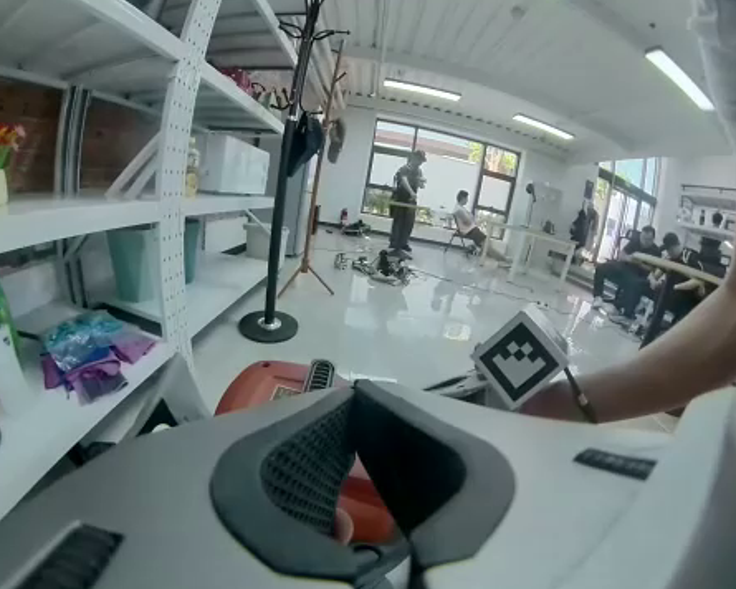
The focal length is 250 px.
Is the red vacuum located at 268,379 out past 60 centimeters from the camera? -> No
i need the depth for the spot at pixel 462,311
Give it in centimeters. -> 190.6 centimeters
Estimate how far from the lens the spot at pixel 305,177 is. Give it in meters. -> 2.100 meters
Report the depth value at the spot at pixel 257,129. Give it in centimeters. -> 124.0 centimeters
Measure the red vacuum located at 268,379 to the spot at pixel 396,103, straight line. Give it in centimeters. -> 529.8 centimeters
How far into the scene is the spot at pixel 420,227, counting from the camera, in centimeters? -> 499.0 centimeters
